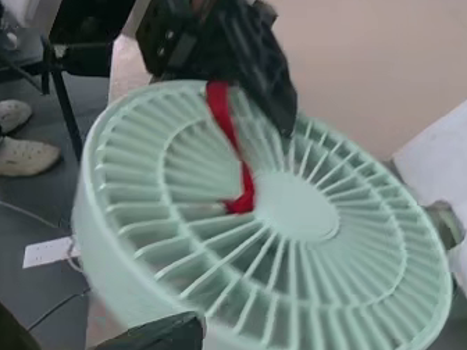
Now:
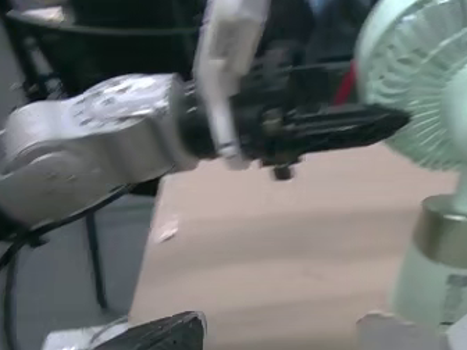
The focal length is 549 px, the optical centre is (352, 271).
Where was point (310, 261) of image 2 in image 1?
hidden
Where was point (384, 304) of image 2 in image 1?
hidden
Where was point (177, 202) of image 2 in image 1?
[130, 75]
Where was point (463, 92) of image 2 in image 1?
out of view
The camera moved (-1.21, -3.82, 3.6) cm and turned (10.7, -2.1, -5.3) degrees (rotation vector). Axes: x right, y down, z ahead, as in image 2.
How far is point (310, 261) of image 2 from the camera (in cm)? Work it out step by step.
Match in image 1: hidden, so can't triangulate
Depth ≈ 47.7 cm
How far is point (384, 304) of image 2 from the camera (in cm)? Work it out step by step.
Match in image 1: hidden, so can't triangulate
Depth ≈ 43.2 cm
